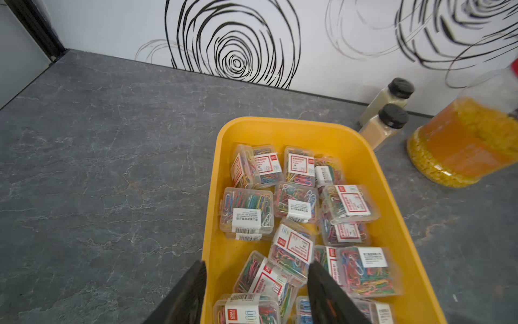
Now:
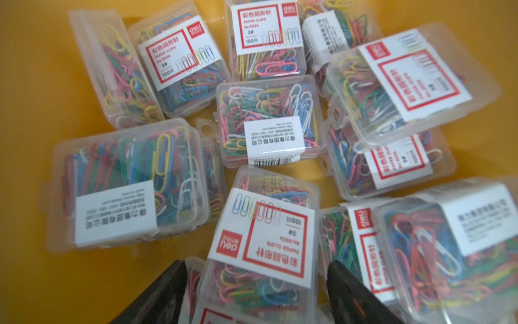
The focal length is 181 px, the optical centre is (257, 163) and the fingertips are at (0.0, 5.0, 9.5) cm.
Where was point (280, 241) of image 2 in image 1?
[299, 247]
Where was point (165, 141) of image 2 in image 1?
[262, 198]
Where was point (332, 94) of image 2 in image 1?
[324, 198]
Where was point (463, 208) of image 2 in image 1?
[365, 251]
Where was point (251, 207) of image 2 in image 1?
[288, 232]
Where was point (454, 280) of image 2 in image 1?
[362, 279]
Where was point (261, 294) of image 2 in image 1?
[291, 263]
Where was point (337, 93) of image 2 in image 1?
[326, 198]
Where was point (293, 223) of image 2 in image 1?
[304, 243]
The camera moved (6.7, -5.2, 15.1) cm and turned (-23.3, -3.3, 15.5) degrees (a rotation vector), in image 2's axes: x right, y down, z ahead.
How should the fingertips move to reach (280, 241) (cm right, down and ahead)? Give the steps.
Match in image 1: (299, 247)
Lens distortion: small, but non-square pixels can throw off triangulation
Estimated depth ≈ 8.9 cm
Right of the camera ≈ 1.1 cm
Down from the camera ≈ 3.5 cm
From the fingertips = (right, down, depth) - fingertips = (1.1, 3.5, 8.9) - (0.0, 5.0, 9.5) = (1.1, -1.5, -0.6) cm
If I closed now, would that point be between the fingertips? maybe
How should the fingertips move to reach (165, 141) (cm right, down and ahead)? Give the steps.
Match in image 1: (262, 198)
Lens distortion: small
With the camera's turn undone = (262, 198) rotated by (23.3, 3.3, -15.5) degrees = (272, 120)
Disparity in x = 272 - 165 = 107 px
Pixels from centre = 272 - 257 = 15 px
Depth = (focal length · move right - pixels from centre · move ahead) / disparity = (181 · 6.7 - 15 · 15.1) / 107 = (1212.7 - 226.5) / 107 = 986.2 / 107 = 9.2 cm
Right of the camera = (x - centre x) · depth / focal length = (165 - 257) · 9.2 / 181 = -4.7 cm
Down from the camera = (y - centre y) · depth / focal length = (141 - 163) · 9.2 / 181 = -1.1 cm
From the fingertips = (right, down, depth) - fingertips = (-4.7, -1.1, 9.2) - (0.0, 5.0, 9.5) = (-4.7, -6.1, -0.3) cm
If I closed now, would that point be between the fingertips? no
